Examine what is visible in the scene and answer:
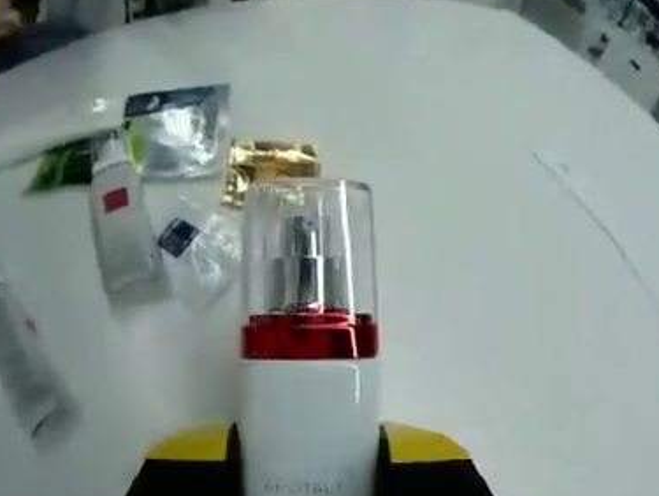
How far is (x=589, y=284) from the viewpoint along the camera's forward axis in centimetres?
23.2

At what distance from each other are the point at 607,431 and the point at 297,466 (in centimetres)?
20.8

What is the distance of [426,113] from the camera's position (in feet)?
1.071

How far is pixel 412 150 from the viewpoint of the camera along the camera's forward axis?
0.286 m

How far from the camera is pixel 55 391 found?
11.9 cm

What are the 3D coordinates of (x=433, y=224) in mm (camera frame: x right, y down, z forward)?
(69, -16, 241)

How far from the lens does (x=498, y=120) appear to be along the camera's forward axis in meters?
0.346

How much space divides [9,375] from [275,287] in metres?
0.139

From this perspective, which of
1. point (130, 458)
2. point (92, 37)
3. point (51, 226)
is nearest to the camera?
point (130, 458)

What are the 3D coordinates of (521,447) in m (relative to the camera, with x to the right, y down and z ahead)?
(0.103, 0.104, 0.158)

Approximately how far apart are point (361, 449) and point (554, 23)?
1904mm

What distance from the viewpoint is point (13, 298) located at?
0.142 meters

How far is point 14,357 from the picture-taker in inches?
4.71

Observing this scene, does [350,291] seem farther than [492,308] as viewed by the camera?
No

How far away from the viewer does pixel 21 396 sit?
4.38 inches

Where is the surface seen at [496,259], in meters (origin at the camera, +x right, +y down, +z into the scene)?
(0.111, 0.007, 0.231)

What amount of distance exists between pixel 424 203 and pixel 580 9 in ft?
5.589

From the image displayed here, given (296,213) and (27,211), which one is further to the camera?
(27,211)

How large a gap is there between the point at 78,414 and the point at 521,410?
23.0cm

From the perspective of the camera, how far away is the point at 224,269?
0.199m

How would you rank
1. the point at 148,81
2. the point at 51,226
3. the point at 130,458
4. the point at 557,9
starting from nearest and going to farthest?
1. the point at 130,458
2. the point at 51,226
3. the point at 148,81
4. the point at 557,9

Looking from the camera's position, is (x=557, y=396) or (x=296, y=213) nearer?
(x=296, y=213)

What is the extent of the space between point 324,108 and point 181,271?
0.191 m
